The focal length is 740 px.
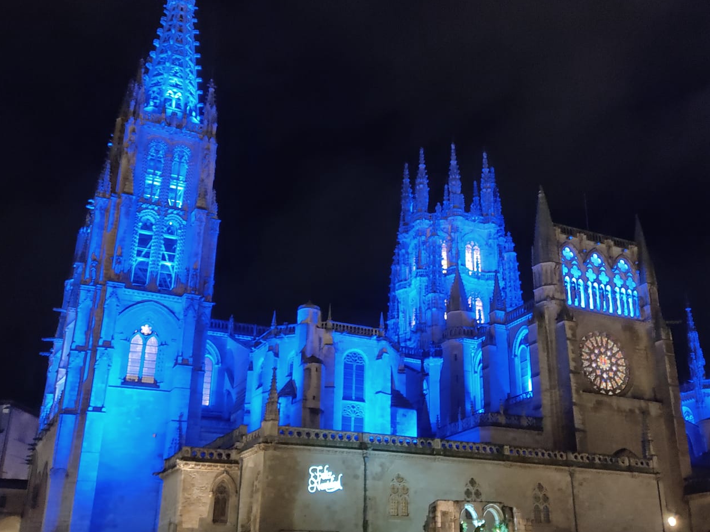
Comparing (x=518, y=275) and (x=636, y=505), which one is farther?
(x=518, y=275)

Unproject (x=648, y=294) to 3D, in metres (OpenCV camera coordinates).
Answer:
(17.49, 1.72, 43.00)

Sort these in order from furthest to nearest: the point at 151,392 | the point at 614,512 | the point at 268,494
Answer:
the point at 151,392
the point at 614,512
the point at 268,494

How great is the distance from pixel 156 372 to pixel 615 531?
81.7ft

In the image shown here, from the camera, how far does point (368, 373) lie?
4537 centimetres

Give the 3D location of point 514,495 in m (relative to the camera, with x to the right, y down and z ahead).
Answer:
(7.03, 10.09, 32.50)

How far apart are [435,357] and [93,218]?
75.5 ft

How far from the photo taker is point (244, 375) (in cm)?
4825

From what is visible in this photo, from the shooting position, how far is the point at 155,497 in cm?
3897

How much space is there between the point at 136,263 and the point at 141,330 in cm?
435

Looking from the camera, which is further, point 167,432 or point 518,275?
point 518,275

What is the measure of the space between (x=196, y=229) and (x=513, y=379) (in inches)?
819

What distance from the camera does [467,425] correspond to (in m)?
38.8

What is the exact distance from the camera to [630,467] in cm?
3561

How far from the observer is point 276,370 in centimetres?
4425

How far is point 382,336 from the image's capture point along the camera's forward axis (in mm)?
46428

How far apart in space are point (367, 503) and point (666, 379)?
67.4 feet

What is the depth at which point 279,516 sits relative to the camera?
27.8 metres

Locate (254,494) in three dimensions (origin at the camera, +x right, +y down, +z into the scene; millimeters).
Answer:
(-3678, 8427, 28183)

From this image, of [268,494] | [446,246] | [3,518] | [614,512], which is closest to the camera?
[268,494]

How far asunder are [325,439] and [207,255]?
18806 millimetres

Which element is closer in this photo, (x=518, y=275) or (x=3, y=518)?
(x=3, y=518)

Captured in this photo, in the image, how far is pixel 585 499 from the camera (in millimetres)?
33992
